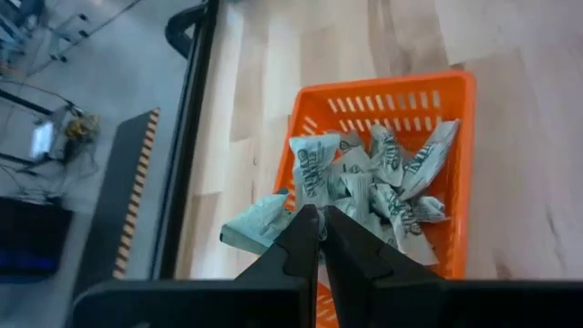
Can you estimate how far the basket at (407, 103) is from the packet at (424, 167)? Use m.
0.042
